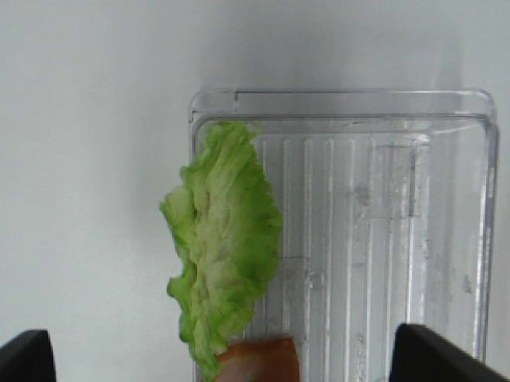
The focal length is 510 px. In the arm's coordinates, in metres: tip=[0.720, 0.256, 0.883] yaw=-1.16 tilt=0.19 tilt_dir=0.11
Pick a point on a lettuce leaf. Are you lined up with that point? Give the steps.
Lettuce leaf: at (221, 214)
Spot straight below the gripper: (205, 266)
Error right in the image ~ 0.009 m
Error up in the image ~ 0.015 m
Image right, in the arm's axes = (cos(yaw), sin(yaw)) = (cos(-1.16), sin(-1.16)) = (0.399, -0.917)
Image up, in the arm's axes = (-sin(yaw), cos(yaw)) = (0.917, 0.399)
Move = error right * image right + error up * image up = 0.009 * (0.399, -0.917) + 0.015 * (0.917, 0.399) = (0.017, -0.002) m
New position = tip + move = (0.720, 0.256) + (0.017, -0.002) = (0.737, 0.254) m
Length of the move = sqrt(0.017**2 + (-0.002)**2) = 0.017 m
Lined up (within 0.02 m)? 0.017 < 0.02, so yes
